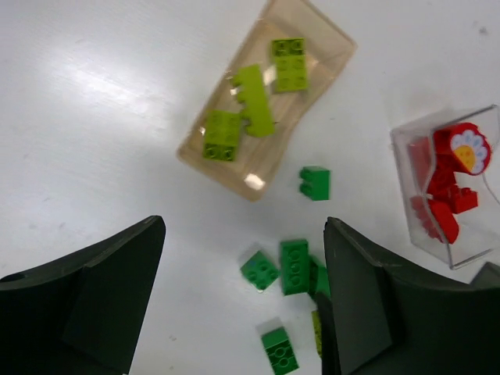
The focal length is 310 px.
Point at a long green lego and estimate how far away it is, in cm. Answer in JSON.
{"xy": [221, 140], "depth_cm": 29.2}
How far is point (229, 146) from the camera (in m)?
0.296
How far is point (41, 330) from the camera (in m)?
0.066
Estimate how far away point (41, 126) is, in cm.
27.9
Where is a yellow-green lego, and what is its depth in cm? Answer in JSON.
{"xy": [247, 80], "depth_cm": 27.3}
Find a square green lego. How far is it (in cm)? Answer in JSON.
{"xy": [259, 269], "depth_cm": 33.1}
